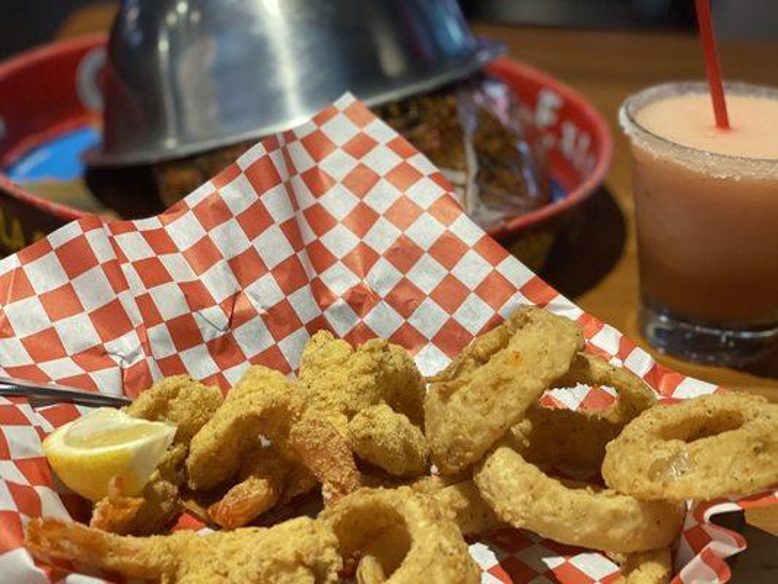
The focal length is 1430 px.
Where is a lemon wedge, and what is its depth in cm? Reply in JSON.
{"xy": [107, 451], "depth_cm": 54.2}
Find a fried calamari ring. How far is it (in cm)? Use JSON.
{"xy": [574, 508], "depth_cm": 52.4}
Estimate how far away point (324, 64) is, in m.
0.775
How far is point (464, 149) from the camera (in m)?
0.783
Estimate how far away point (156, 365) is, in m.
0.620
